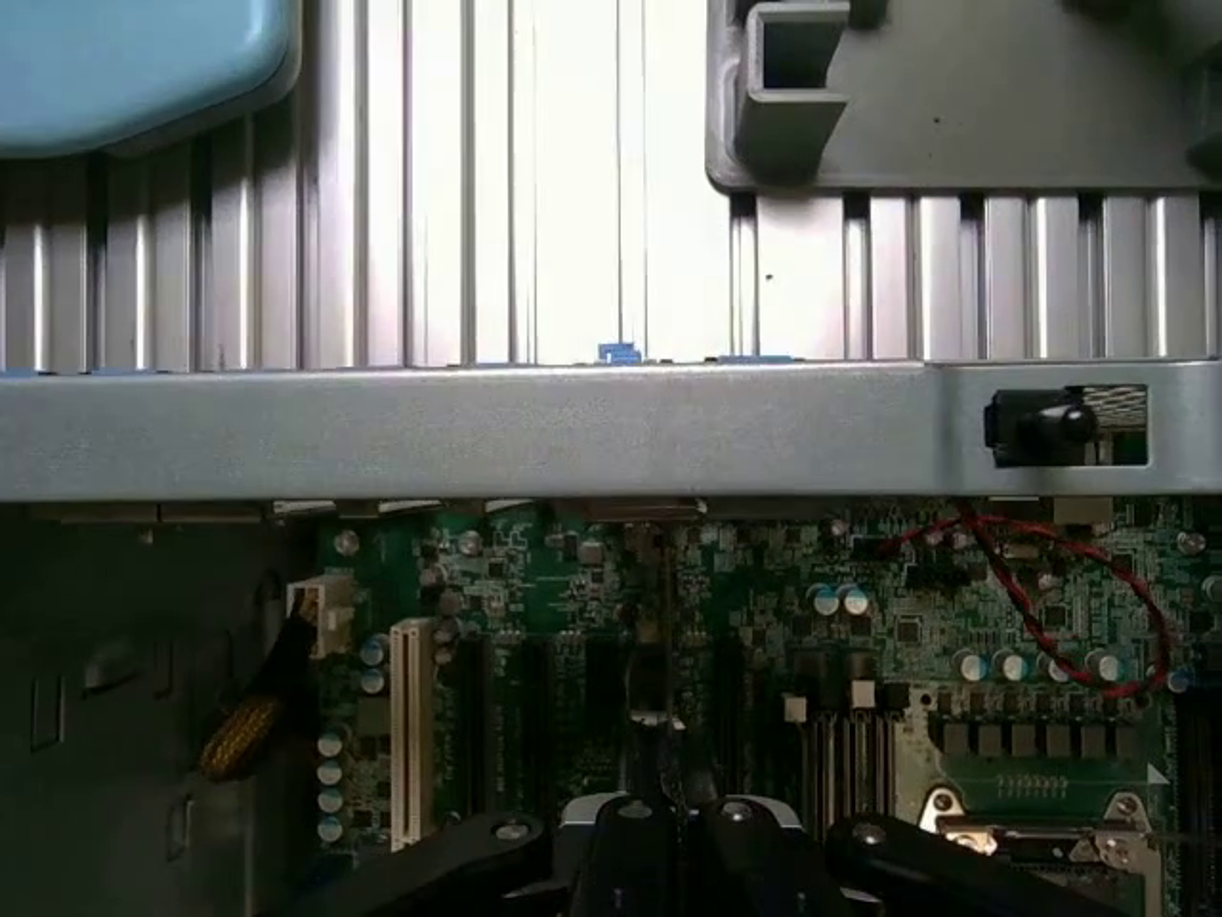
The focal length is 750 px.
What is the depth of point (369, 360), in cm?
27.1
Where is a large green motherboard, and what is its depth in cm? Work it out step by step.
Position in the image: (850, 677)
Endpoints: (323, 706), (1198, 706)
Size in the image = 1198 − 323 = 875 px
True size ≈ 27.9 cm
Depth = focal length × true size / size in the image = 750 × 27.9 / 875 = 23.9 cm
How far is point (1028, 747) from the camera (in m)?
0.230
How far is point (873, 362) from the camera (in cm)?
9.2
